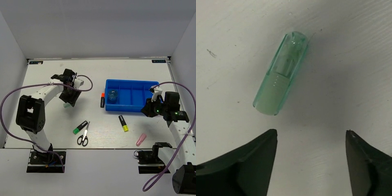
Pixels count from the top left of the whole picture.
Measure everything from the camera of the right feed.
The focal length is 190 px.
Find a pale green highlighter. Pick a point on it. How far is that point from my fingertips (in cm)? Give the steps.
Where the fingertips would meet: pixel (310, 133), depth: about 14.9 cm
Pale green highlighter: pixel (280, 75), depth: about 16.5 cm
Ahead = object depth - fingertip depth = 16.5 - 14.9 = 1.6 cm
Right of the fingertips: about -2.7 cm
Down from the fingertips: about -4.9 cm
Straight-line distance = sqrt(ahead^2 + right^2 + down^2) = sqrt(1.6^2 + (-2.7)^2 + (-4.9)^2) = 5.8 cm
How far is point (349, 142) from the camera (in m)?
0.133
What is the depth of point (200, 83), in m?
0.182
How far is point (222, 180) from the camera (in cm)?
6.7
